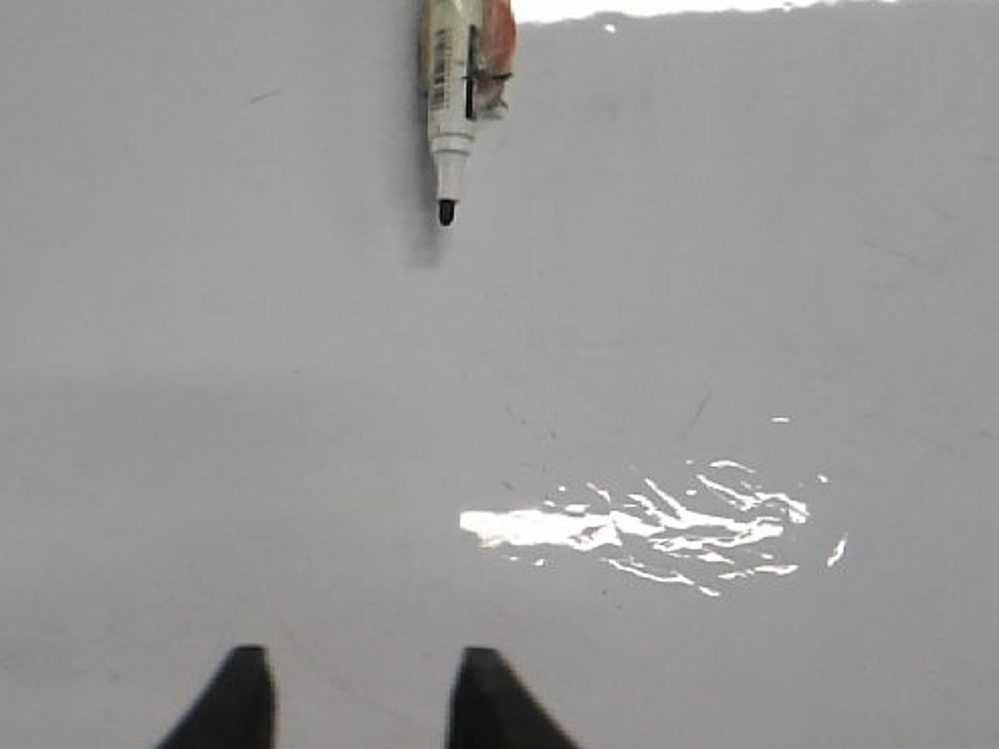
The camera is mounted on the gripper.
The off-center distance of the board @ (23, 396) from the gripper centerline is 10.8 centimetres to the left.
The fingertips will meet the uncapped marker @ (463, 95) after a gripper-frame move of 3.3 centimetres to the right, 6.2 centimetres up and 21.7 centimetres forward.
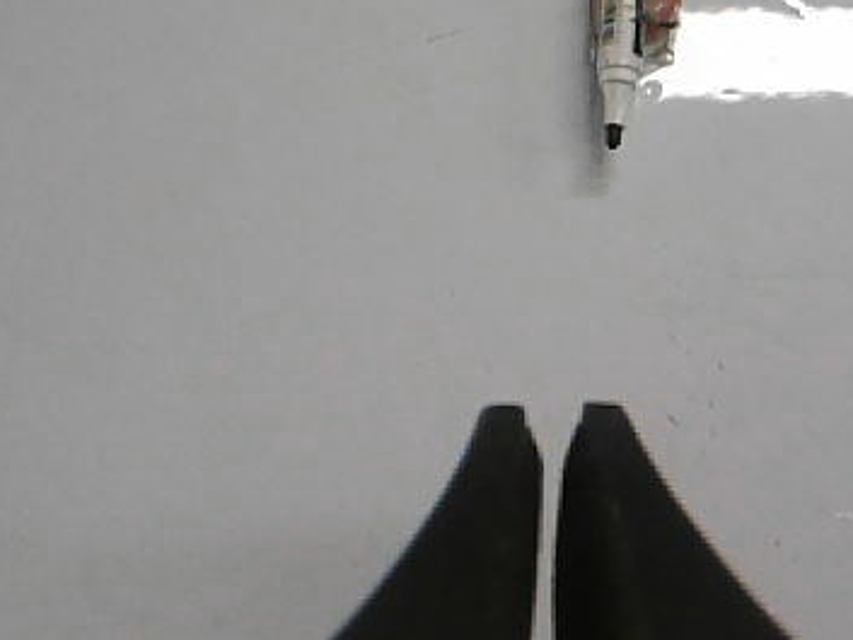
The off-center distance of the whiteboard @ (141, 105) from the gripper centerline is 13.3 centimetres to the left.
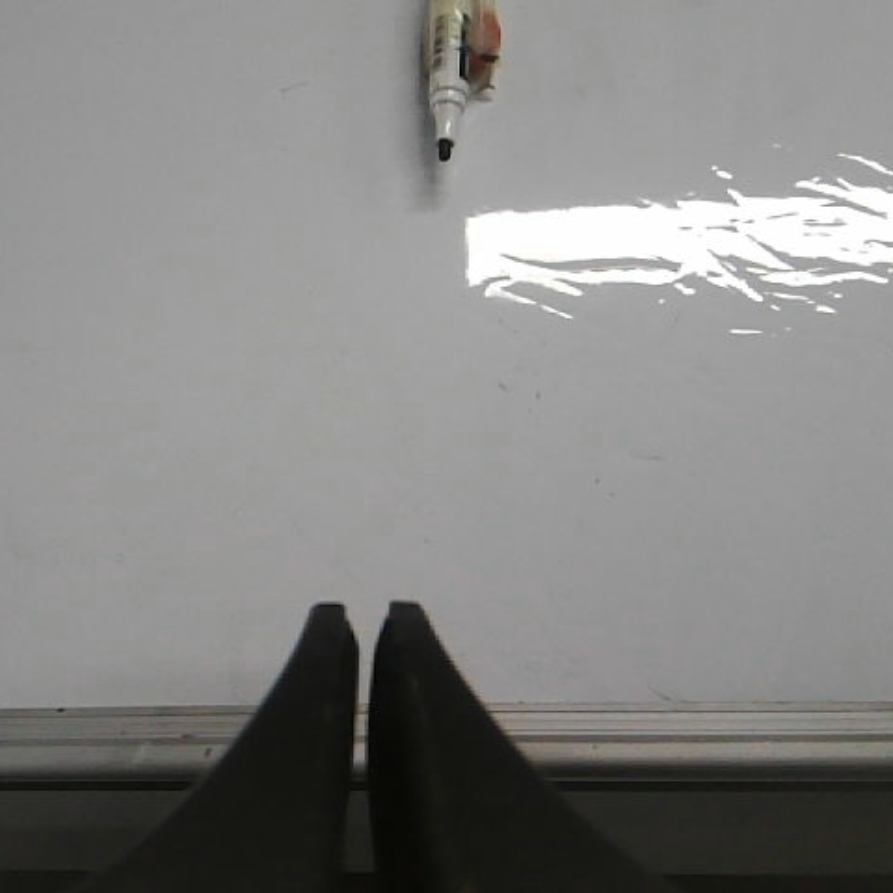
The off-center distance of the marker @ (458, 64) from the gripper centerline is 3.8 centimetres to the right.
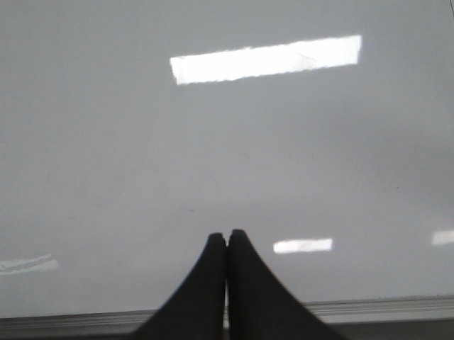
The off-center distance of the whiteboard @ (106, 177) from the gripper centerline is 11.6 centimetres to the left.
